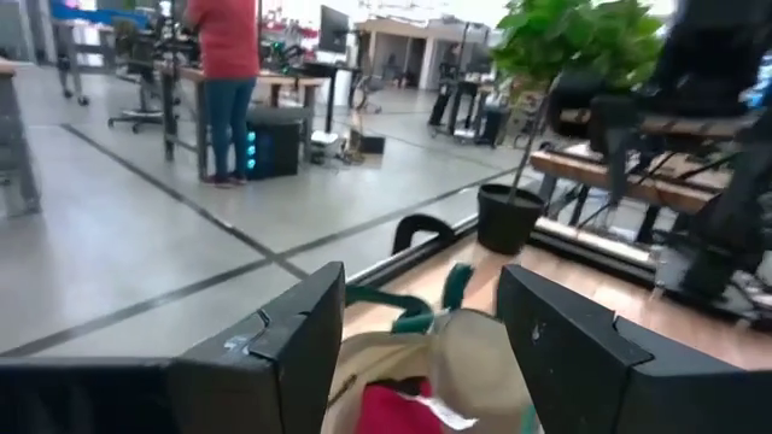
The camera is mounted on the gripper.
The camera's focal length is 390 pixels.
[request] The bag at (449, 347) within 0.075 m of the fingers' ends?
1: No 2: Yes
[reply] 1
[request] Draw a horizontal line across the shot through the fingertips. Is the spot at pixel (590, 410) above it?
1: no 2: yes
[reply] 1
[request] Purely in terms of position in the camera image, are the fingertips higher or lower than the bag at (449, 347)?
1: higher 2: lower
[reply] 1
